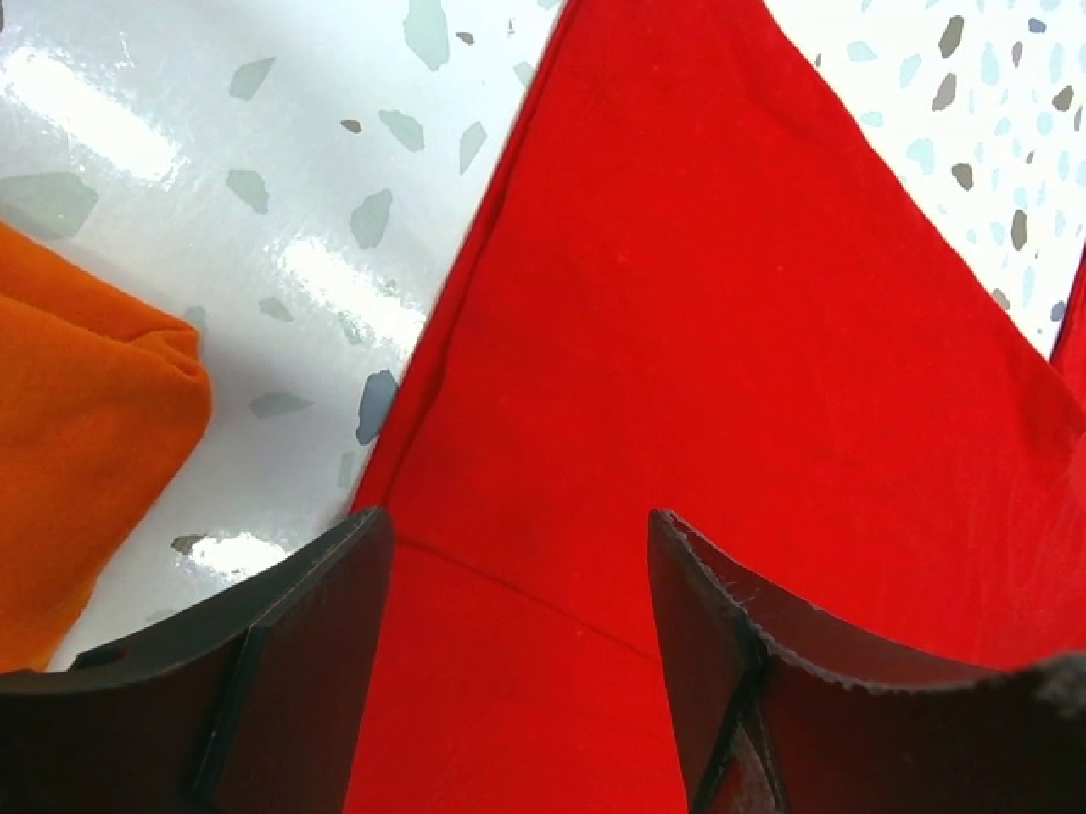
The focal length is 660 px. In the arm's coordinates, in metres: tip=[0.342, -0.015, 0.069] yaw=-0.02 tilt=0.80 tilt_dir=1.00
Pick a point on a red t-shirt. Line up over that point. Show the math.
Red t-shirt: at (715, 307)
Going straight down, the gripper lands at: (429, 461)
Gap right in the picture ~ 0.111 m
Gap up in the picture ~ 0.045 m
Picture right, in the arm's axes = (cos(yaw), sin(yaw)) = (cos(-0.02), sin(-0.02)) = (1.000, -0.020)
Picture up, in the arm's axes = (-sin(yaw), cos(yaw)) = (0.020, 1.000)
Move = gap right * picture right + gap up * picture up = 0.111 * (1.000, -0.020) + 0.045 * (0.020, 1.000) = (0.112, 0.043) m
New position = tip + move = (0.342, -0.015) + (0.112, 0.043) = (0.454, 0.028) m
Distance to move = sqrt(0.112**2 + 0.043**2) = 0.120 m
Already lined up (within 0.02 m)? 0.120 >= 0.02, so no
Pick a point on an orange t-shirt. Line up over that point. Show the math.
Orange t-shirt: at (85, 440)
Going straight down, the gripper lands at: (429, 461)
Gap right in the picture ~ -0.081 m
Gap up in the picture ~ 0.021 m
Picture right, in the arm's axes = (cos(yaw), sin(yaw)) = (cos(-0.02), sin(-0.02)) = (1.000, -0.020)
Picture up, in the arm's axes = (-sin(yaw), cos(yaw)) = (0.020, 1.000)
Move = gap right * picture right + gap up * picture up = -0.081 * (1.000, -0.020) + 0.021 * (0.020, 1.000) = (-0.081, 0.023) m
New position = tip + move = (0.342, -0.015) + (-0.081, 0.023) = (0.261, 0.008) m
Distance to move = sqrt((-0.081)**2 + 0.023**2) = 0.084 m
Already lined up (within 0.02 m)? 0.084 >= 0.02, so no
